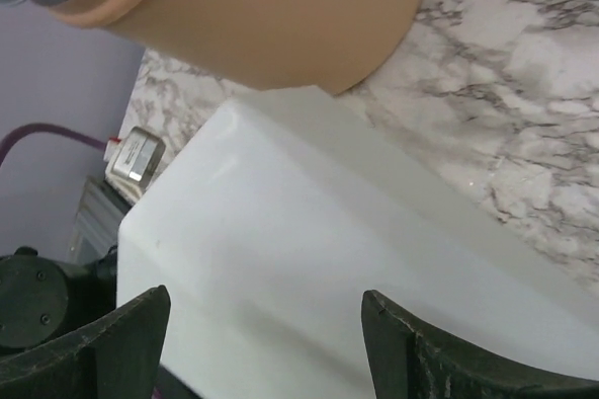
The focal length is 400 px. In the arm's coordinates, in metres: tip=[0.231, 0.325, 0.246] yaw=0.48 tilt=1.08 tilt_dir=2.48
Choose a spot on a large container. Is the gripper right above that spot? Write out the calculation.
Large container: at (262, 45)
Going straight down, the gripper lands at: (303, 293)
Error right in the image ≈ -0.070 m
Error up in the image ≈ 0.163 m
Image right, in the arm's axes = (cos(yaw), sin(yaw)) = (cos(0.48), sin(0.48)) = (0.887, 0.462)
Image up, in the arm's axes = (-sin(yaw), cos(yaw)) = (-0.462, 0.887)
Move = error right × image right + error up × image up = -0.070 × (0.887, 0.462) + 0.163 × (-0.462, 0.887) = (-0.137, 0.112) m
Target = tip + move = (0.231, 0.325) + (-0.137, 0.112) = (0.094, 0.437) m
Length of the move = √((-0.137)² + 0.112²) = 0.177 m
Lined up (within 0.02 m)? 0.177 ≥ 0.02, so no
